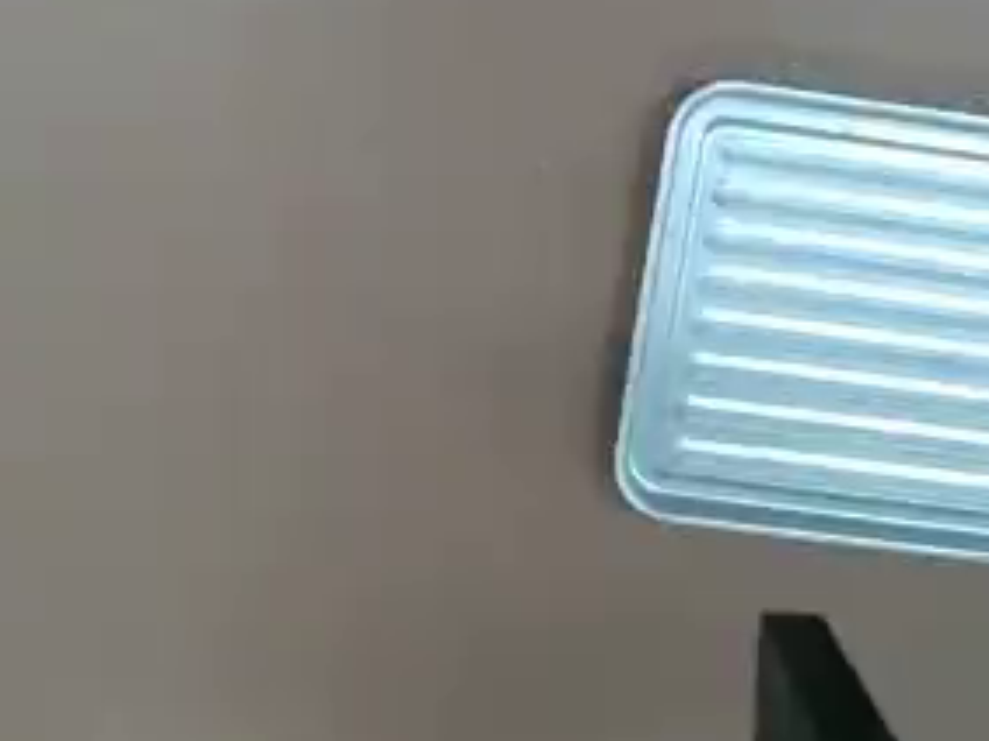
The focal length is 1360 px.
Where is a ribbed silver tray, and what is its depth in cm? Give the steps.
Pixel: (920, 340)
Edge pixels: (890, 547), (956, 112)
Span in pixels = sqrt((956 - 890)**2 + (547 - 112)**2) = 440 px
True span ~ 20.0 cm
Distance from the camera = focal length * true span / span in pixels = 1360 * 20.0 / 440 = 61.8 cm
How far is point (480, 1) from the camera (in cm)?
58.8
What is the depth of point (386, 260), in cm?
60.2
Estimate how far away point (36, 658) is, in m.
0.620
